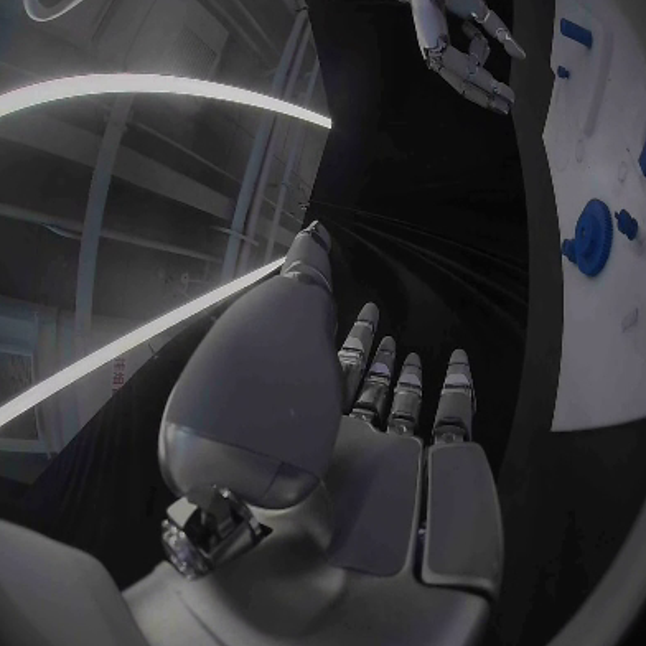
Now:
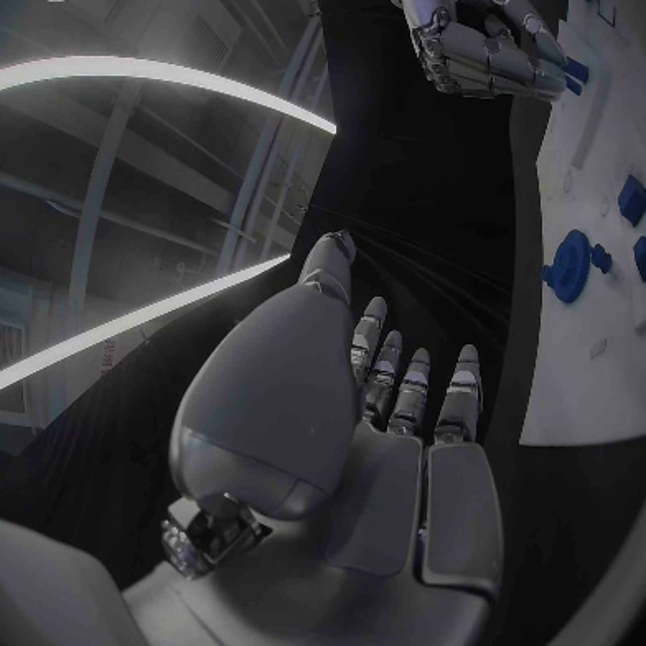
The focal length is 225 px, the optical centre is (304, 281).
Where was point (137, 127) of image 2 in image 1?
[131, 142]
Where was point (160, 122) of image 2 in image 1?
[154, 135]
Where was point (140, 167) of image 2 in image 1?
[138, 182]
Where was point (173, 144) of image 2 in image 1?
[169, 155]
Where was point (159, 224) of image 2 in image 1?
[160, 237]
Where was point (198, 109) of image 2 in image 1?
[191, 118]
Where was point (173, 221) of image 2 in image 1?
[174, 232]
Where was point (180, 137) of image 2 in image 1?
[175, 148]
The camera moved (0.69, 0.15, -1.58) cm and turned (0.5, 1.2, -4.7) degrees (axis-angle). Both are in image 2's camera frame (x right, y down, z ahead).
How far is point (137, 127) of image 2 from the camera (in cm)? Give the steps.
Same point in image 1: (131, 142)
Lens distortion: too large to triangulate
Depth ≈ 161.5 cm
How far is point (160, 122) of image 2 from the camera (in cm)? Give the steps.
Same point in image 1: (154, 135)
Lens distortion: too large to triangulate
Depth ≈ 178.0 cm
